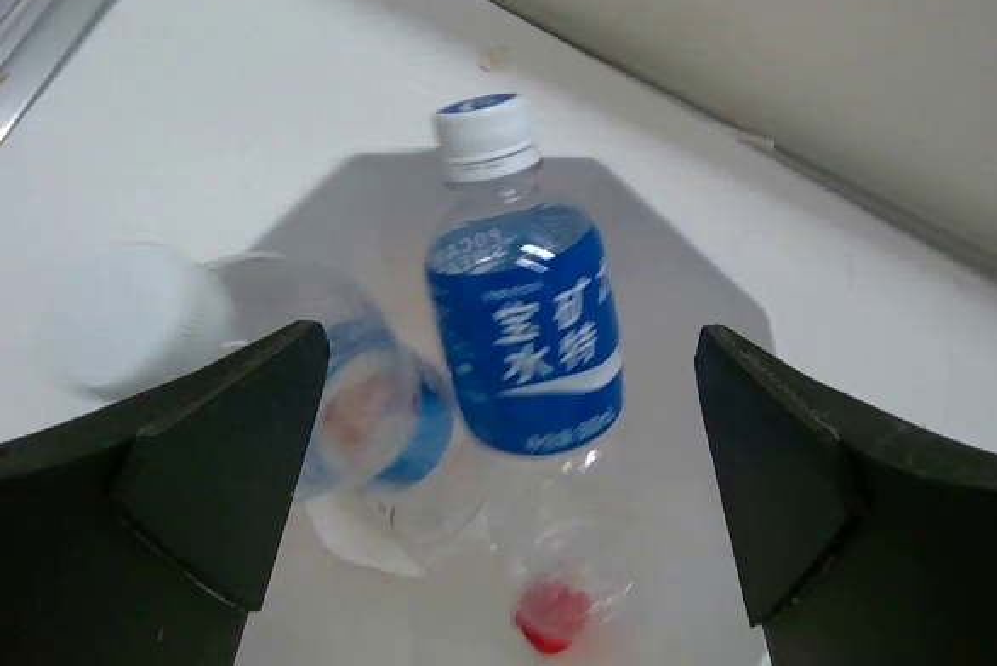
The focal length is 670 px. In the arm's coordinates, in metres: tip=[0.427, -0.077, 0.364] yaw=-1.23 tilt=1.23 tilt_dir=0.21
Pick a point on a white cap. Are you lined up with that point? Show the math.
White cap: pixel (482, 154)
Going straight down, the gripper lands at: (359, 436)
Error right in the image ≈ 0.008 m
Error up in the image ≈ 0.077 m
Image right, in the arm's axes = (cos(yaw), sin(yaw)) = (cos(-1.23), sin(-1.23)) = (0.334, -0.942)
Image up, in the arm's axes = (-sin(yaw), cos(yaw)) = (0.942, 0.334)
Move = error right * image right + error up * image up = 0.008 * (0.334, -0.942) + 0.077 * (0.942, 0.334) = (0.075, 0.018) m
Goal = tip + move = (0.427, -0.077) + (0.075, 0.018) = (0.502, -0.059) m
Length of the move = sqrt(0.075^2 + 0.018^2) = 0.077 m
Lined up (within 0.02 m)? 0.077 >= 0.02, so no
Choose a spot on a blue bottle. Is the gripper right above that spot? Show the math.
Blue bottle: pixel (516, 256)
Going straight down, the gripper lands at: (359, 436)
Error right in the image ≈ 0.022 m
Error up in the image ≈ 0.043 m
Image right, in the arm's axes = (cos(yaw), sin(yaw)) = (cos(-1.23), sin(-1.23)) = (0.334, -0.942)
Image up, in the arm's axes = (-sin(yaw), cos(yaw)) = (0.942, 0.334)
Move = error right * image right + error up * image up = 0.022 * (0.334, -0.942) + 0.043 * (0.942, 0.334) = (0.048, -0.006) m
Goal = tip + move = (0.427, -0.077) + (0.048, -0.006) = (0.475, -0.083) m
Length of the move = sqrt(0.048^2 + (-0.006)^2) = 0.048 m
Lined up (within 0.02 m)? 0.048 >= 0.02, so no
